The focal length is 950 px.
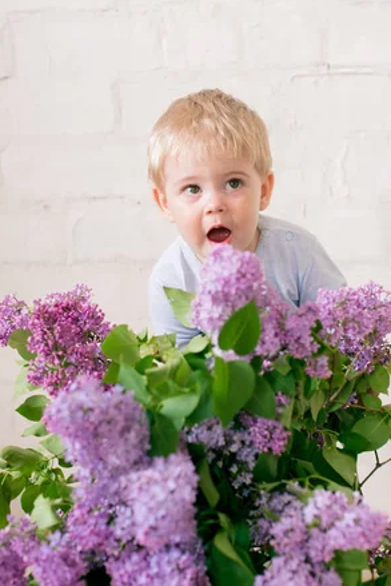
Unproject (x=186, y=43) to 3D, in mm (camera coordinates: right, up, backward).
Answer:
(-15, 394, -1500)

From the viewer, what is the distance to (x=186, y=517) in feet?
1.81

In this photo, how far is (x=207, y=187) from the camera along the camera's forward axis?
1095mm

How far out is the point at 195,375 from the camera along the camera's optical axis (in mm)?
618

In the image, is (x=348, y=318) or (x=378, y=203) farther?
(x=378, y=203)

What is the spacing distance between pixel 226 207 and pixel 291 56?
505 mm

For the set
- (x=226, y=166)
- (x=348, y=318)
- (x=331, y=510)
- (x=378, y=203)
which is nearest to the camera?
(x=331, y=510)

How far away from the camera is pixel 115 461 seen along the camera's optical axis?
57cm

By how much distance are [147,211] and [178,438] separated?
3.17 ft

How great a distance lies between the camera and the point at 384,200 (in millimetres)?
1516

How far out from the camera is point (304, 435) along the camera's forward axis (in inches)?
28.4

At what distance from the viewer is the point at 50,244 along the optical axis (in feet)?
5.10

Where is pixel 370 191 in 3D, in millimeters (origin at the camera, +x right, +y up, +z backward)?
(278, 161, -1515)

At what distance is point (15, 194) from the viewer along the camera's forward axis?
5.08ft

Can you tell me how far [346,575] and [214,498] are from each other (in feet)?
0.31

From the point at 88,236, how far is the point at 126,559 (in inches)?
40.1

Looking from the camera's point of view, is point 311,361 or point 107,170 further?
point 107,170

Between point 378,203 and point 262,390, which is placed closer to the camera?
point 262,390

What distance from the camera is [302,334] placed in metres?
0.62

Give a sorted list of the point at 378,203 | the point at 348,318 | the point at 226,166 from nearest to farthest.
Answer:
the point at 348,318, the point at 226,166, the point at 378,203

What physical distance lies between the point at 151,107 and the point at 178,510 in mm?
1058

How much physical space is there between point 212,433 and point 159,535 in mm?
92

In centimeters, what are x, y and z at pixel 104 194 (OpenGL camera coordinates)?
(-15, 16, -154)
